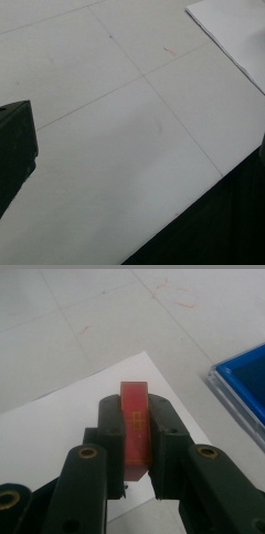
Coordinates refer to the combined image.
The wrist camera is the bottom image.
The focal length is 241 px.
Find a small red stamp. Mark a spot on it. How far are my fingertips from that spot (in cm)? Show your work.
Where the fingertips would meet: pixel (129, 415), depth ≈ 11.2 cm
Small red stamp: pixel (135, 429), depth ≈ 9.0 cm
Ahead = object depth - fingertip depth = 9.0 - 11.2 = -2.2 cm
Right of the fingertips ≈ 0.0 cm
Down from the fingertips ≈ 0.4 cm
Distance = √(ahead² + right² + down²) = √((-2.2)² + 0.0² + 0.4²) = 2.2 cm
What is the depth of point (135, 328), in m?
0.226
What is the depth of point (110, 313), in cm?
23.8
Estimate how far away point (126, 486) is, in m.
0.156
